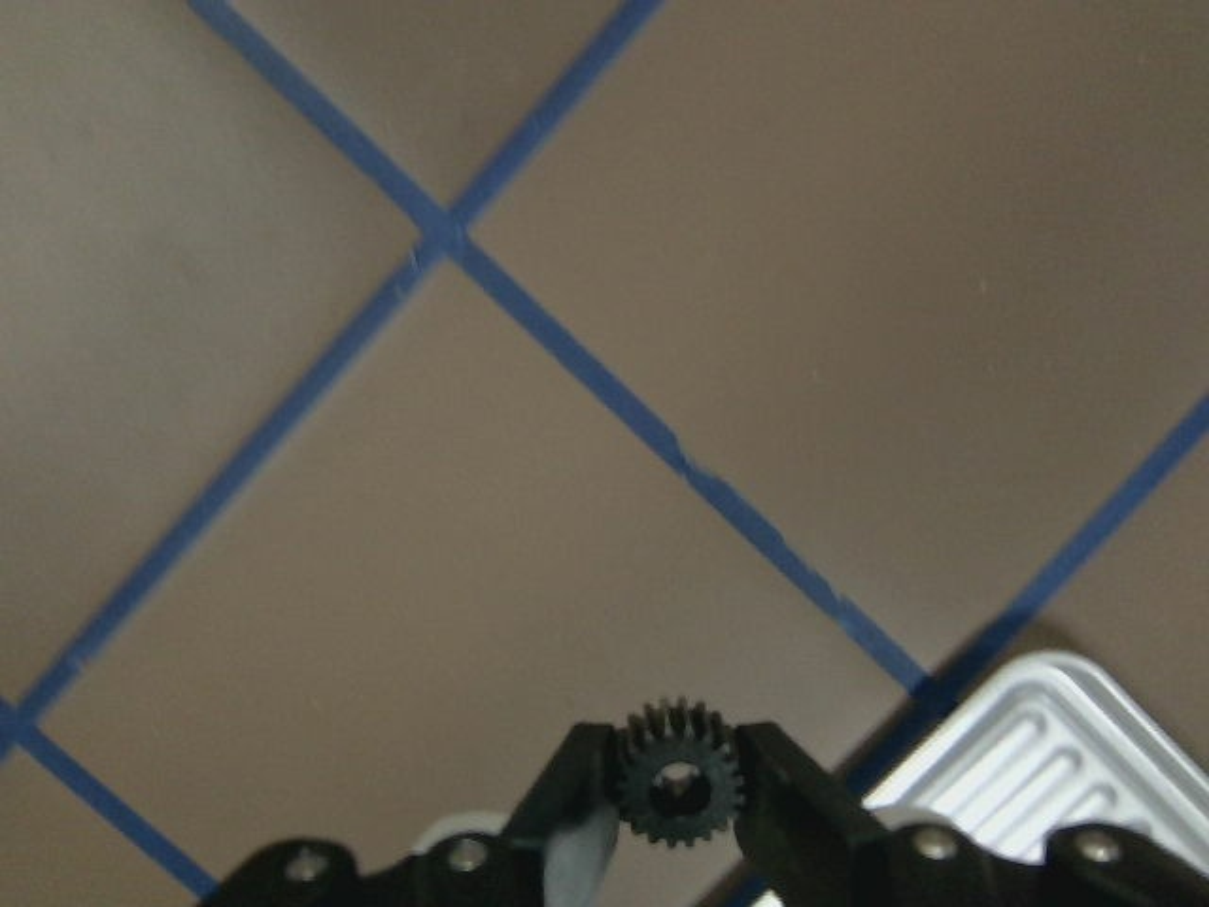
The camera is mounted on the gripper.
### Would the small black toothed gear at (682, 783) make it through a 0.8 cm-wide passage? Answer yes or no.
no

### Estimate how far from the lens the small black toothed gear at (682, 783) is. (in centimetres) Leave out the unit.
14.3

